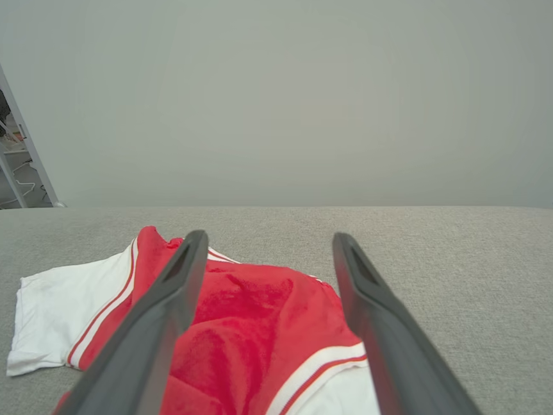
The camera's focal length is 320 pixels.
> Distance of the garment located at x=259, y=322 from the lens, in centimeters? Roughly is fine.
~24 cm
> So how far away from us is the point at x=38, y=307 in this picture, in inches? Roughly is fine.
~11 in
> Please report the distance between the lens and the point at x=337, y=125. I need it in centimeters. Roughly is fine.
~60 cm
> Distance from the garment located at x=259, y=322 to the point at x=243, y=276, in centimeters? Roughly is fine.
~4 cm
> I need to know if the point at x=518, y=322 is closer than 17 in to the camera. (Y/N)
Y
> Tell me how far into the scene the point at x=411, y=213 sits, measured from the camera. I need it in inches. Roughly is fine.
~17 in
